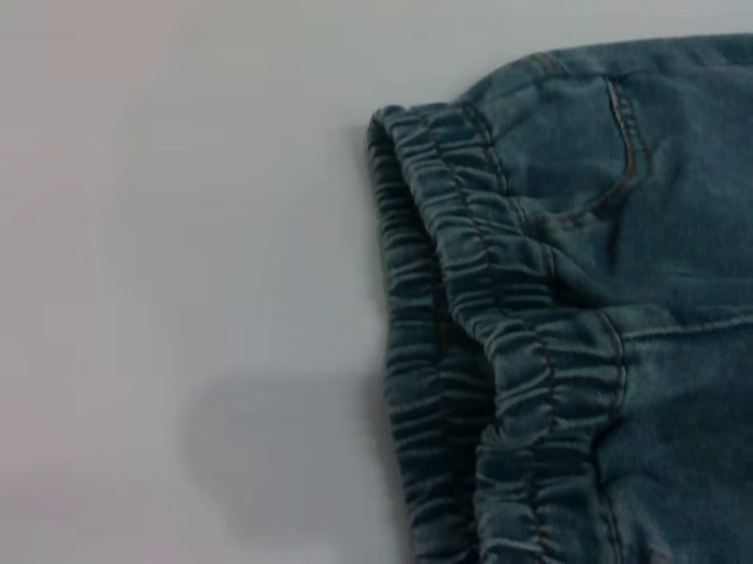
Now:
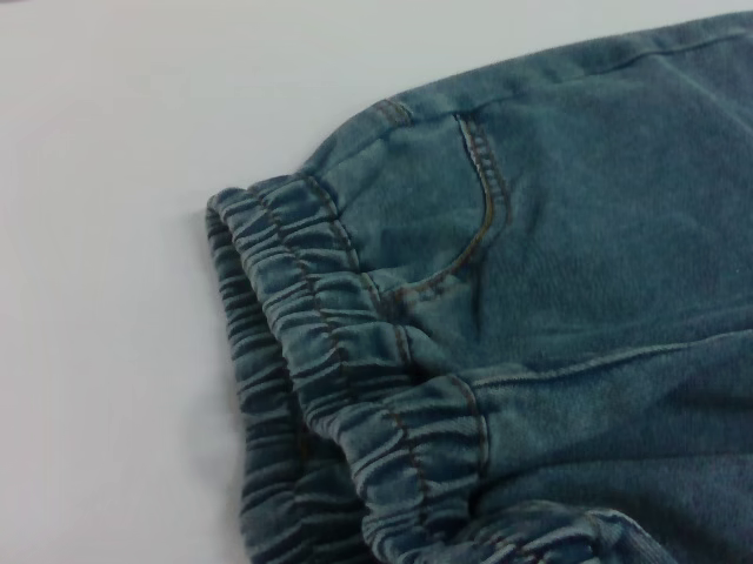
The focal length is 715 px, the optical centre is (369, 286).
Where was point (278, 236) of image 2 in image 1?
[436, 151]
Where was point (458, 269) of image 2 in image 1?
[597, 209]
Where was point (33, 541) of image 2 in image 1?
[203, 365]
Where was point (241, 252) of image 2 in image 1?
[403, 159]
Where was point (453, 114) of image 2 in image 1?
[602, 76]
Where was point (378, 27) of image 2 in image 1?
out of view
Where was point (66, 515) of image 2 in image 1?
[233, 349]
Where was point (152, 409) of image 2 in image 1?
[312, 278]
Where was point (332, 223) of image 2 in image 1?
[486, 149]
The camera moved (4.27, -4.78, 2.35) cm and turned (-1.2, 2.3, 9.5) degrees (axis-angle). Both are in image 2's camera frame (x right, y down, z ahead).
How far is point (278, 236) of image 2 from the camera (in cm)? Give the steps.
Same point in image 1: (436, 151)
Lens distortion: small
With the camera's turn undone = (436, 151) rotated by (1.2, -2.3, -9.5) degrees = (383, 129)
Disparity in y = 129 - 236 = -107 px
Pixels from centre = 129 - 286 = -157 px
Depth = (focal length · move down - pixels from centre · move ahead) / disparity = (715 · (-4.78) - (-157) · 2.35) / (-107) = (-3417.7 - (-368.95)) / (-107) = -3048.75 / (-107) = 28.5 cm
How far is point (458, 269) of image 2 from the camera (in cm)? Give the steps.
Same point in image 1: (597, 209)
Lens distortion: small
With the camera's turn undone = (597, 209) rotated by (1.2, -2.3, -9.5) degrees = (550, 161)
Disparity in y = 161 - 269 = -108 px
Pixels from centre = 161 - 286 = -125 px
Depth = (focal length · move down - pixels from centre · move ahead) / disparity = (715 · (-4.78) - (-125) · 2.35) / (-108) = (-3417.7 - (-293.75)) / (-108) = -3123.95 / (-108) = 28.9 cm
